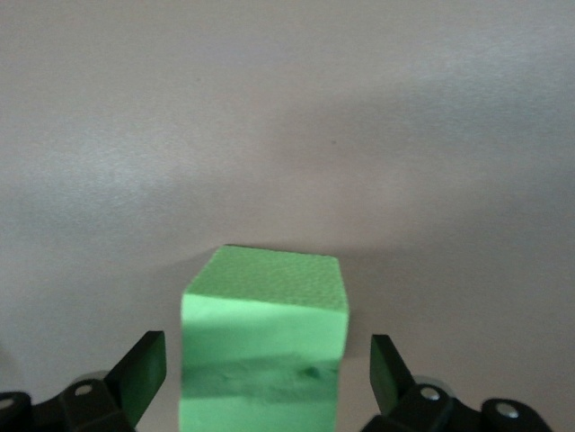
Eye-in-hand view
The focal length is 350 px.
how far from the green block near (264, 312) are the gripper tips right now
49 millimeters
